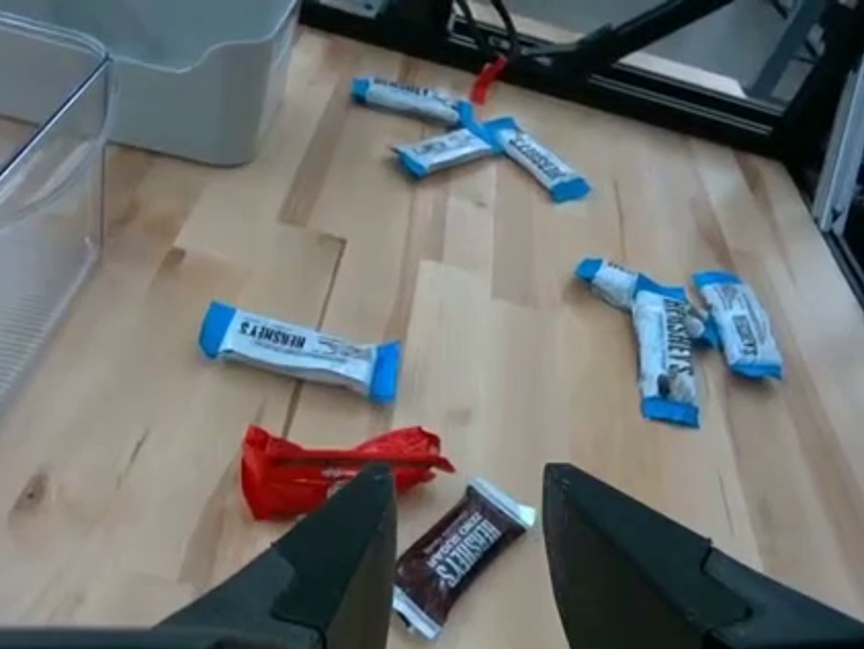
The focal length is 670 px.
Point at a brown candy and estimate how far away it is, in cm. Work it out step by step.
Pixel: (461, 543)
Endpoints: (428, 530), (478, 573)
Size in pixels = √((478 - 428)² + (573 - 530)²) = 66 px
Real size ≈ 2.5 cm
Depth = focal length × real size / size in pixels = 670 × 2.5 / 66 = 25.4 cm
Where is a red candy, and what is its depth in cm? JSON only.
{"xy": [293, 473], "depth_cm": 25.1}
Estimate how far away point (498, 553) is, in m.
0.265
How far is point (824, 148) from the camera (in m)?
0.569
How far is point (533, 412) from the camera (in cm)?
32.7
